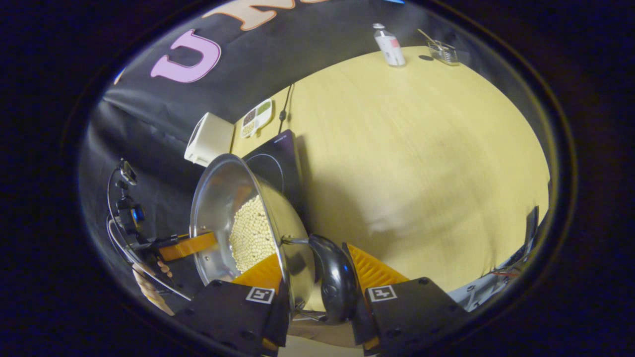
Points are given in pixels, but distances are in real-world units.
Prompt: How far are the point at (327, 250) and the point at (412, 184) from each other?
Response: Approx. 21 cm

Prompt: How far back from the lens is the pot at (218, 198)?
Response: Approx. 28 cm

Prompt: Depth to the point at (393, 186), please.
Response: Approx. 25 cm

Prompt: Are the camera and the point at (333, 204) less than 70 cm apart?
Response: Yes

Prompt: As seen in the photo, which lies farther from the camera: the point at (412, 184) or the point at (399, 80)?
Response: The point at (399, 80)

